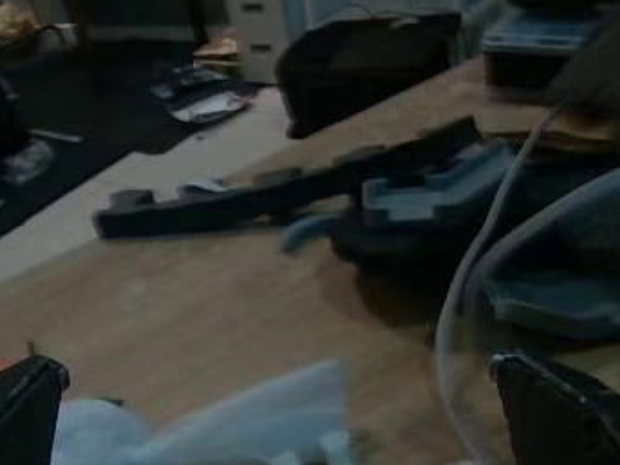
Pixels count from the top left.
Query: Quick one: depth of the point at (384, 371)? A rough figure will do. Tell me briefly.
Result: About 33 centimeters.
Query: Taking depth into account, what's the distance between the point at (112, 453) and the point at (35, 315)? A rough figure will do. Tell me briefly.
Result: Around 17 centimeters, point to point.
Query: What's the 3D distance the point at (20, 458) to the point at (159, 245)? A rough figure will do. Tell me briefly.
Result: About 40 centimeters, straight-line.
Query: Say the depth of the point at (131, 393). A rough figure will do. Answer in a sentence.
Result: The point at (131, 393) sits about 35 centimeters away.
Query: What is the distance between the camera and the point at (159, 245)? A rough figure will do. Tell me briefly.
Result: Approximately 47 centimeters.
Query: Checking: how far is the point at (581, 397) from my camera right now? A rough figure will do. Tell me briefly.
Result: Approximately 9 centimeters.
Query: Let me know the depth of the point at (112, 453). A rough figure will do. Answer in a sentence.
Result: I'd say 29 centimeters.
